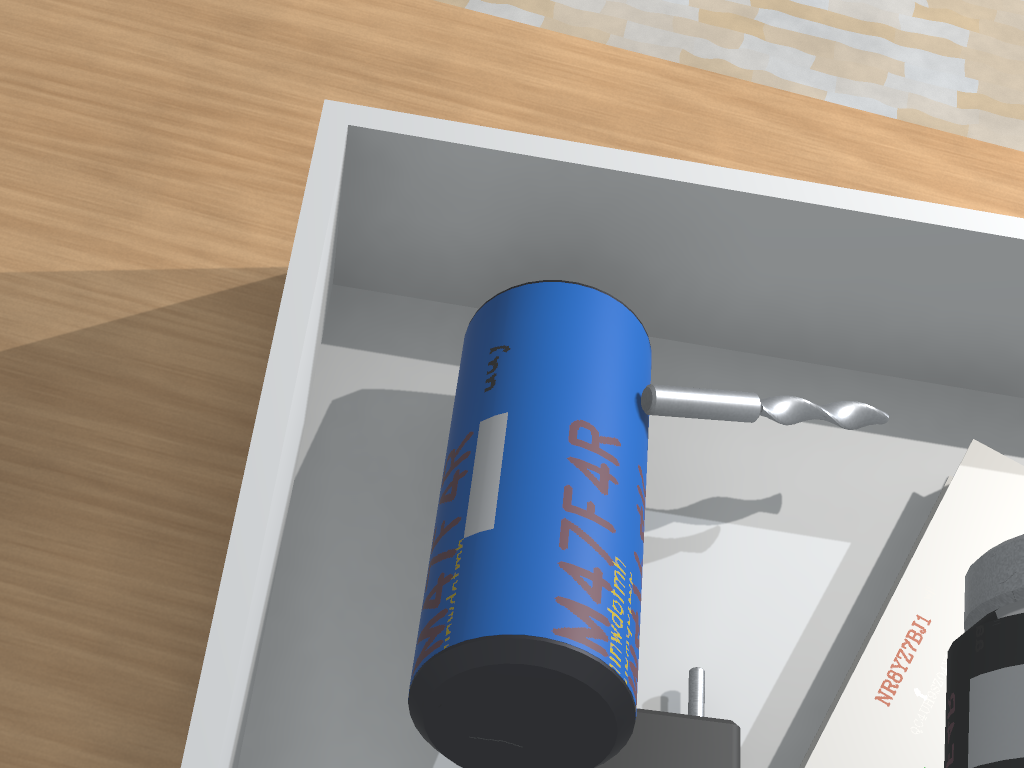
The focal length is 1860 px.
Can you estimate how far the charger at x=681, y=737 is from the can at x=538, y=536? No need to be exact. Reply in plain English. About 77 mm, straight-line.
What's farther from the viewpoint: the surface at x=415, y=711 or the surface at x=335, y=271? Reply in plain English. My answer is the surface at x=335, y=271.
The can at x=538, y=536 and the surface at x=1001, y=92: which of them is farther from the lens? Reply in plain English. That's the surface at x=1001, y=92.
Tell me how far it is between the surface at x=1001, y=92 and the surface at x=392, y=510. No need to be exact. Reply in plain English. Around 1163 mm, point to point.
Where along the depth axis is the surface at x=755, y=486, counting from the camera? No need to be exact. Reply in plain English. About 538 mm from the camera.
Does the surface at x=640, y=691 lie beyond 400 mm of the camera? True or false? True
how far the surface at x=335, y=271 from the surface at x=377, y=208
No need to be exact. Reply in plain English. Looks like 34 mm.
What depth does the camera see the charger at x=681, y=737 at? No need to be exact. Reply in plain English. 474 mm, roughly.
